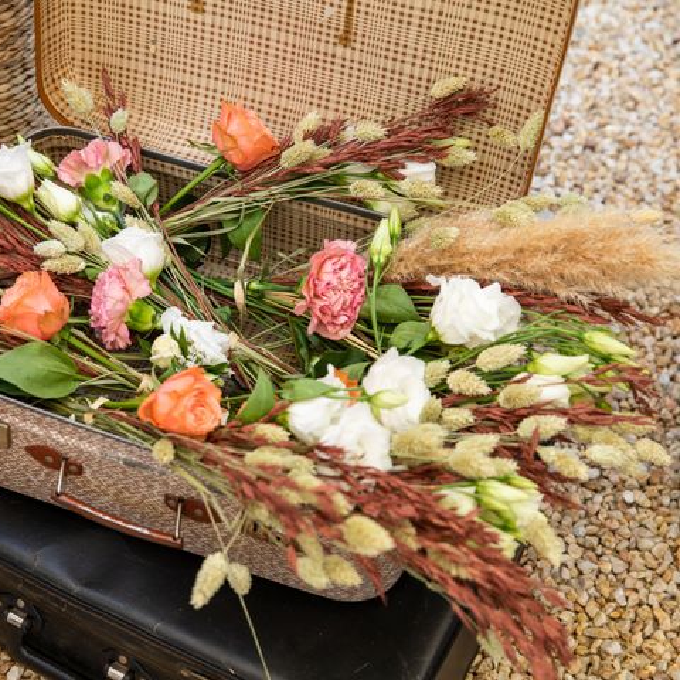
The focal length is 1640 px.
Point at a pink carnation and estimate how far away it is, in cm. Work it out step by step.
Pixel: (333, 289)
Endpoints: (326, 336), (343, 241)
Apparent span = √((343 - 326)² + (336 - 241)²) = 97 px
Real span ≈ 6.6 cm
Depth = focal length × real span / apparent span = 1640 × 6.6 / 97 = 111.6 cm
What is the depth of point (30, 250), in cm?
115.9
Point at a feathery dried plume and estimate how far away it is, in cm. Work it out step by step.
Pixel: (547, 254)
Endpoints: (397, 254), (677, 257)
Apparent span = √((677 - 397)² + (257 - 254)²) = 280 px
Real span ≈ 18.5 cm
Depth = focal length × real span / apparent span = 1640 × 18.5 / 280 = 108.4 cm
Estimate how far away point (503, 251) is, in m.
1.093
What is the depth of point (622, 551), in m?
1.316
